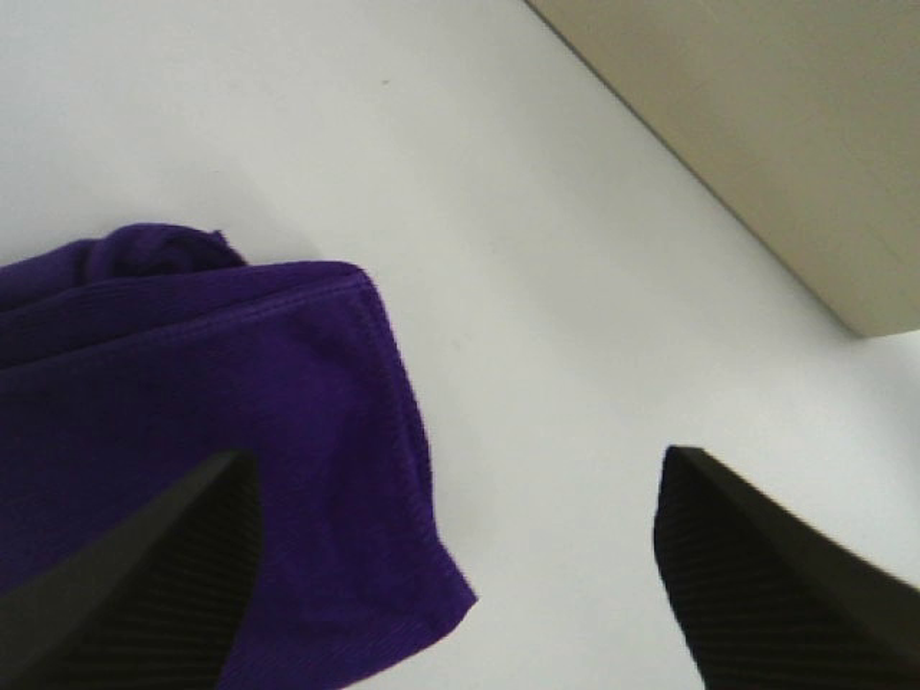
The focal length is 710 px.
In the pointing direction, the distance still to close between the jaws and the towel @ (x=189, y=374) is 10 centimetres.
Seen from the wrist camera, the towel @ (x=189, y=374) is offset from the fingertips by 8 centimetres to the left.
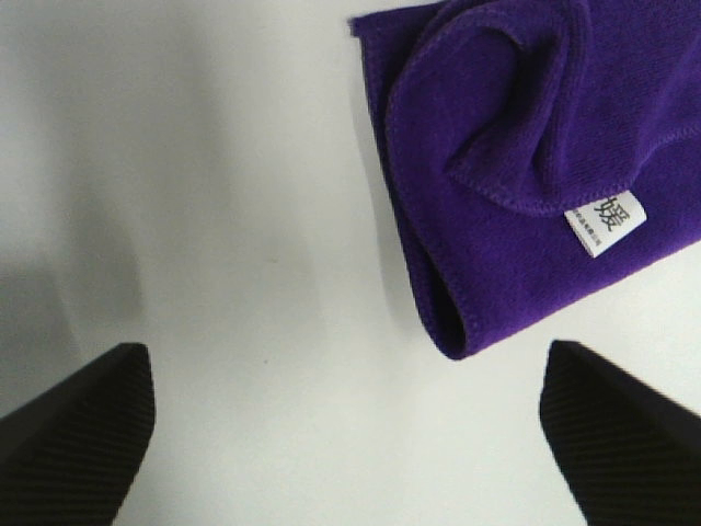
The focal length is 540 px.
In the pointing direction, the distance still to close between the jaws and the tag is 11 centimetres.
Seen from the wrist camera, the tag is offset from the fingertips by 11 centimetres to the right.
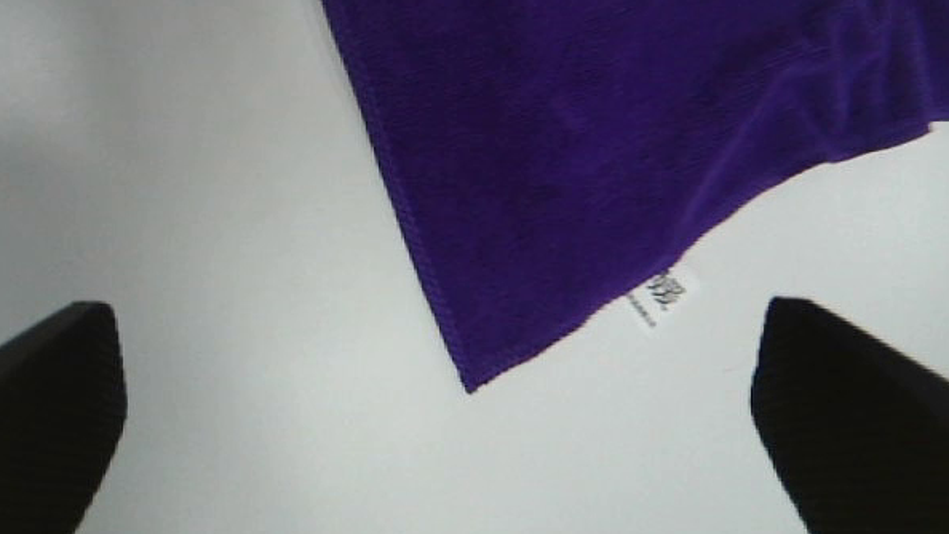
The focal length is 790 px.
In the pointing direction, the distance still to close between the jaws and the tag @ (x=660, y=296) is 13 centimetres.
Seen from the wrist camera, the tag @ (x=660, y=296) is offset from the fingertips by 8 centimetres to the right.
